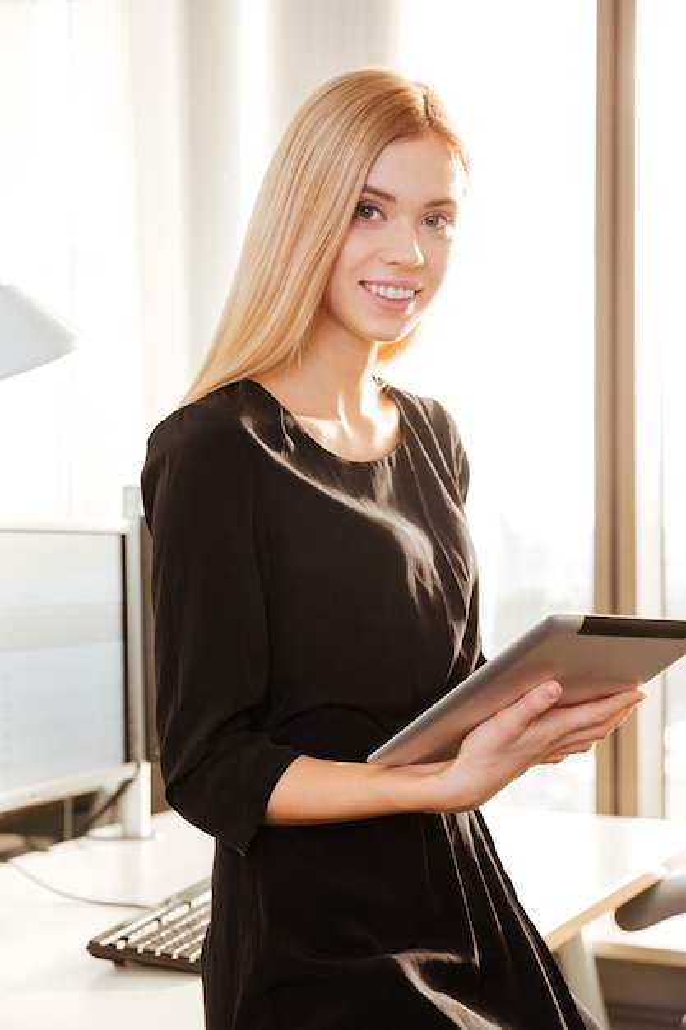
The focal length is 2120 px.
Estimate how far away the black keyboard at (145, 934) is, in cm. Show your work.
Edges: (87, 943), (204, 943)
True span ≈ 11.8 cm
Span in the image = 204 - 87 = 117 px
Depth = focal length × true span / span in the image = 2120 × 11.8 / 117 = 213.8 cm
